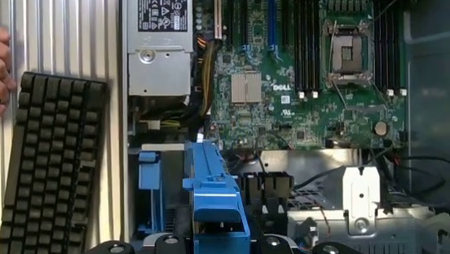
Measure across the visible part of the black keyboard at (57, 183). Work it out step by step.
Physical size ≈ 12.1 cm
Edge pixels: (8, 176), (92, 188)
Size in pixels = √((92 - 8)² + (188 - 176)²) = 85 px
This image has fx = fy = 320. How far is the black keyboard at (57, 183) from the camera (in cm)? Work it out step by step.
Distance from the camera = focal length × physical size / size in pixels = 320 × 12.1 / 85 = 45.6 cm
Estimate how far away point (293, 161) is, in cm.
49.2
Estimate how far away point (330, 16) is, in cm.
48.5
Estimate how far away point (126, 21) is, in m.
0.325
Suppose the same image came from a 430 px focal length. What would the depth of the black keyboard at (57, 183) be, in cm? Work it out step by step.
Distance from the camera = focal length × physical size / size in pixels = 430 × 12.1 / 85 = 61.2 cm
